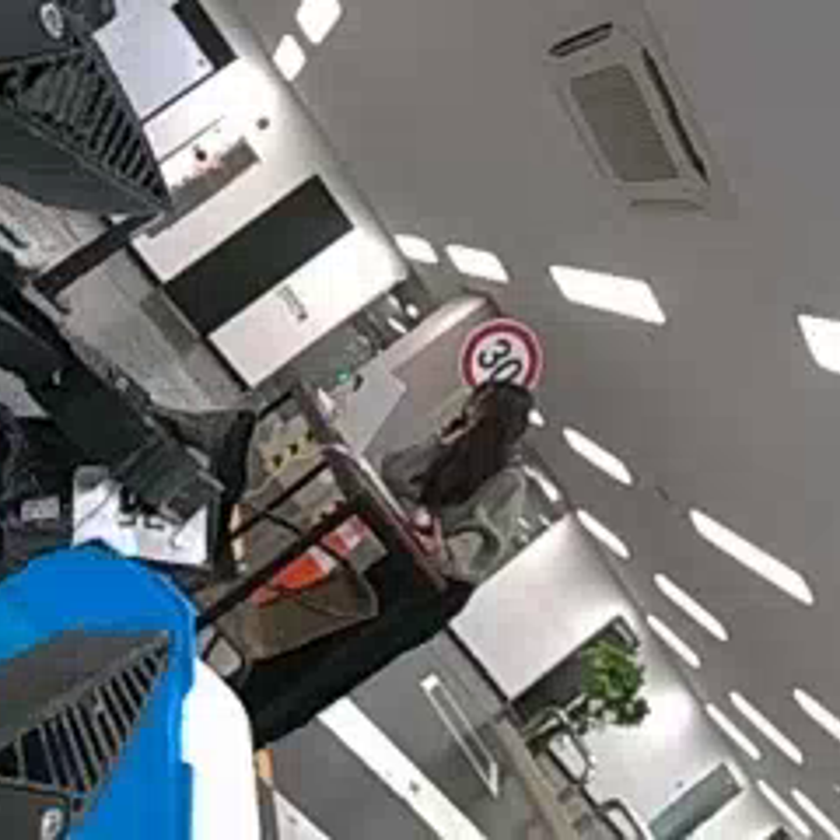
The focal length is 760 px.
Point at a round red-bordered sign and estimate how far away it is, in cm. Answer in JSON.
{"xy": [502, 348], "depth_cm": 381.8}
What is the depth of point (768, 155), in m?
2.649
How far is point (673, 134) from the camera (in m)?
2.961
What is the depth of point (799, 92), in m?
2.370
